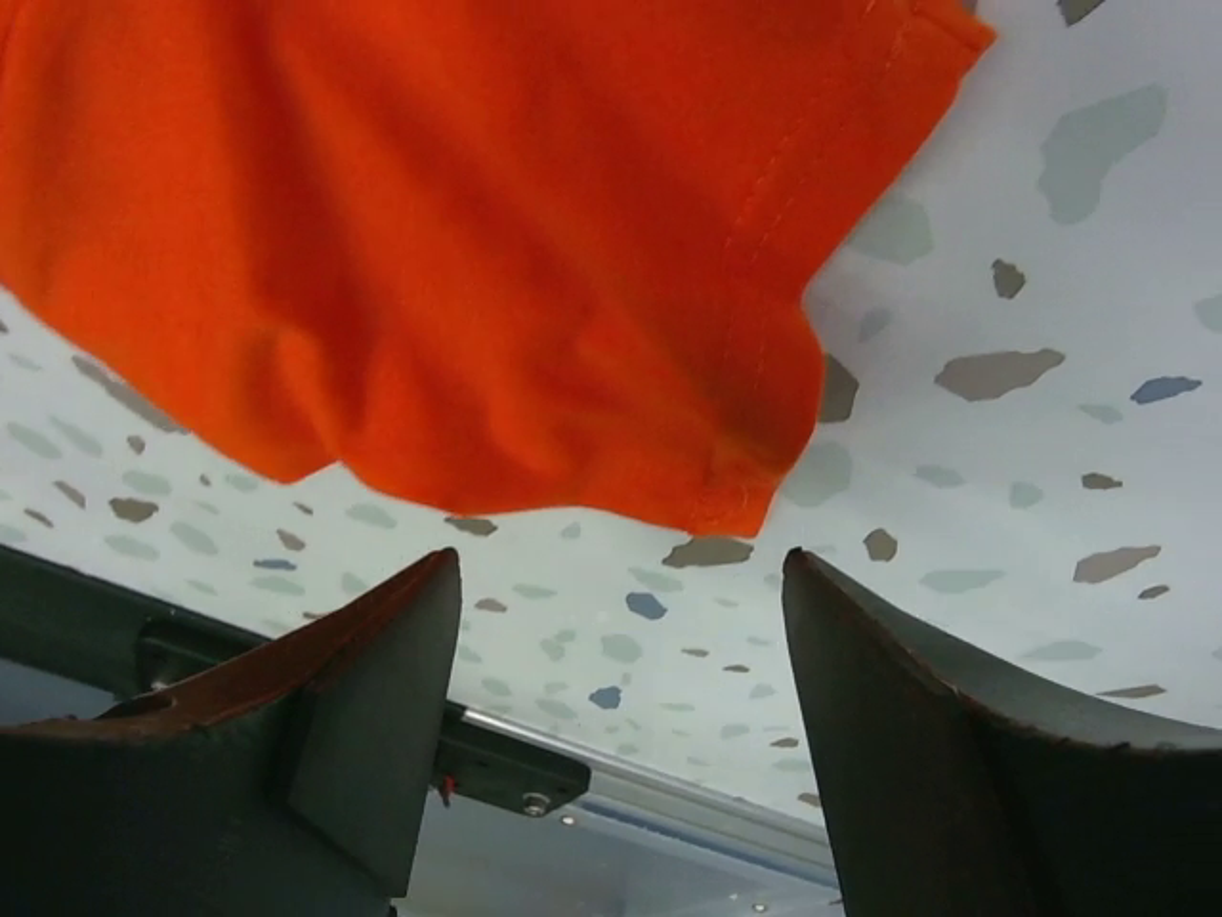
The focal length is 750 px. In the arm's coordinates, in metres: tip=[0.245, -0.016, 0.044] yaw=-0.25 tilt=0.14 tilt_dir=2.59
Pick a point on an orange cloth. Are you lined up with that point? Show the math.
Orange cloth: at (482, 253)
Going straight down, the gripper lands at: (637, 452)
Error right in the picture ~ -0.030 m
Error up in the picture ~ 0.047 m
Picture right, in the arm's axes = (cos(yaw), sin(yaw)) = (cos(-0.25), sin(-0.25)) = (0.969, -0.247)
Picture up, in the arm's axes = (-sin(yaw), cos(yaw)) = (0.247, 0.969)
Move = error right * picture right + error up * picture up = -0.030 * (0.969, -0.247) + 0.047 * (0.247, 0.969) = (-0.017, 0.053) m
Goal = tip + move = (0.245, -0.016) + (-0.017, 0.053) = (0.228, 0.037) m
Distance to move = sqrt((-0.017)**2 + 0.053**2) = 0.056 m
Lined up (within 0.02 m)? 0.056 >= 0.02, so no
